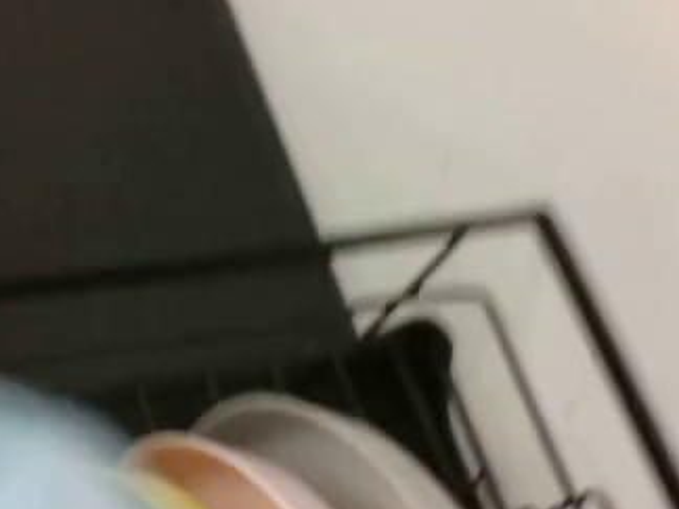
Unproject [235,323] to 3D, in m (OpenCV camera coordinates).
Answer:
(-0.045, 0.030, 0.545)

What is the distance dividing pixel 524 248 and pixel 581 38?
0.288 ft

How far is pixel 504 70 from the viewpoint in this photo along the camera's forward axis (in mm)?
489

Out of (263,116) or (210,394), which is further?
(263,116)

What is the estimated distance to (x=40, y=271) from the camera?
0.518 meters

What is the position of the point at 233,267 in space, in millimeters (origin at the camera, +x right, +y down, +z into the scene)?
(-47, 6, 559)

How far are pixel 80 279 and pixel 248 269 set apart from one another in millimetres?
78

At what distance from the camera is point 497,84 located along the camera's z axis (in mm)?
494

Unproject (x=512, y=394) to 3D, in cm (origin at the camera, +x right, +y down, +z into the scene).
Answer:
(7.1, 5.8, 52.8)

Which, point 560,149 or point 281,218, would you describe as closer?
point 560,149

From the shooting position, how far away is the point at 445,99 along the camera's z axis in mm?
521

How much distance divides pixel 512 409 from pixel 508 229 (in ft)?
0.256

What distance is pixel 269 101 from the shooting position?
624mm

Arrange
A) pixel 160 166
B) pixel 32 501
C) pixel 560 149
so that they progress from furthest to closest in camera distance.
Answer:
pixel 160 166 > pixel 560 149 > pixel 32 501

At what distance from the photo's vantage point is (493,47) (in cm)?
49.2

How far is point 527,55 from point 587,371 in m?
0.122

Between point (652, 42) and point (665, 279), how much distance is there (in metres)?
0.080

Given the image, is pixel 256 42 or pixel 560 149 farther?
pixel 256 42

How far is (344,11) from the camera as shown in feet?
1.861

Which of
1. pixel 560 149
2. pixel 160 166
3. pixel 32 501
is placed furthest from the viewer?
pixel 160 166

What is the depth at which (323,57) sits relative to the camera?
0.585 m

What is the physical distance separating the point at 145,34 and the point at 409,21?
14.6cm

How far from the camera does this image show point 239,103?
2.009ft
